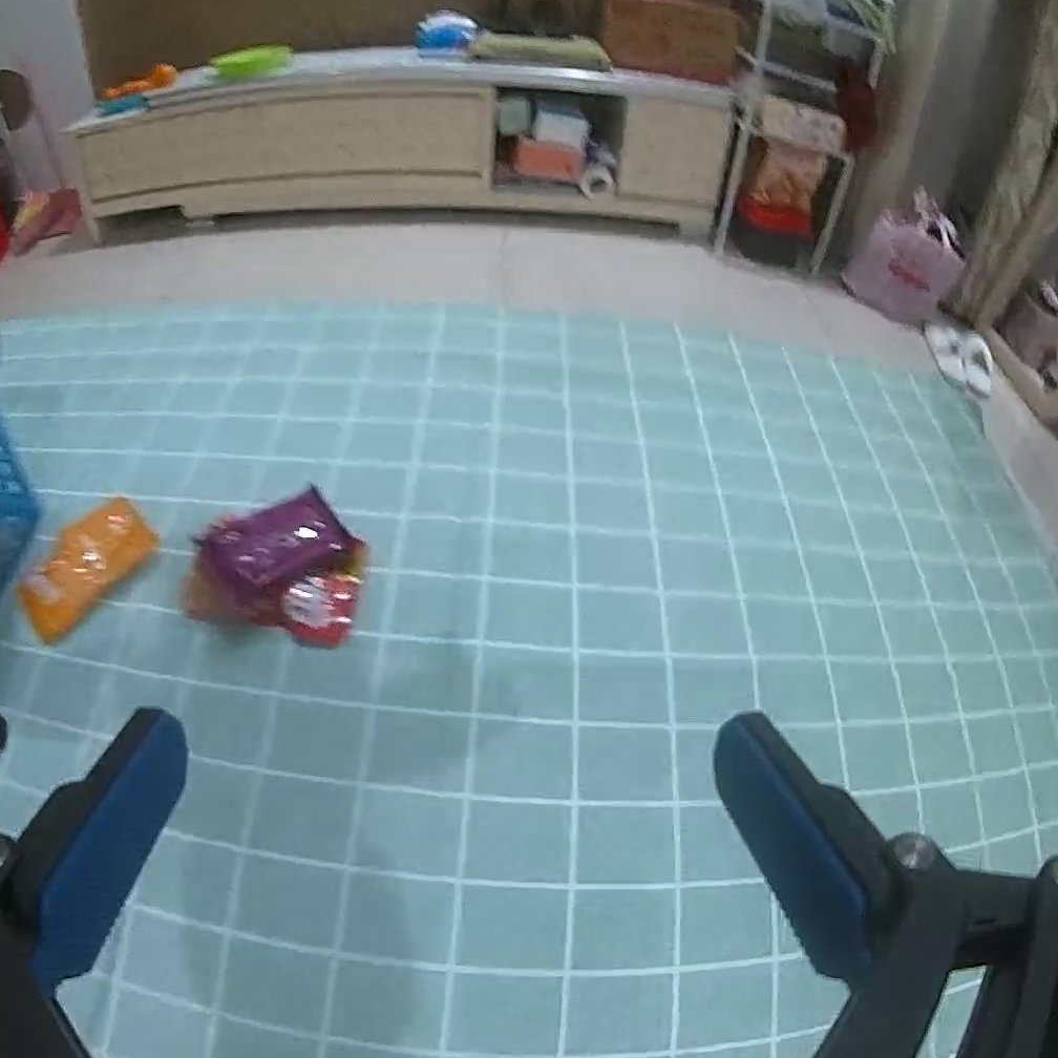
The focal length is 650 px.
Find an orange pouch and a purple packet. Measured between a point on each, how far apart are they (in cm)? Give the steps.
Orange pouch: at (98, 549), depth ~ 30.6 cm
Purple packet: at (255, 553), depth ~ 29.8 cm
Offset in the image plane ~ 9.4 cm
Depth offset = 30.6 - 29.8 = 0.8 cm
Straight-line distance = sqrt(offset in the image plane**2 + depth offset**2) = sqrt(9.4**2 + 0.8**2) = 9.4 cm
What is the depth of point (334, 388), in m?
0.39
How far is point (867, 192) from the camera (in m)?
1.18
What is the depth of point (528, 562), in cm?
31.4
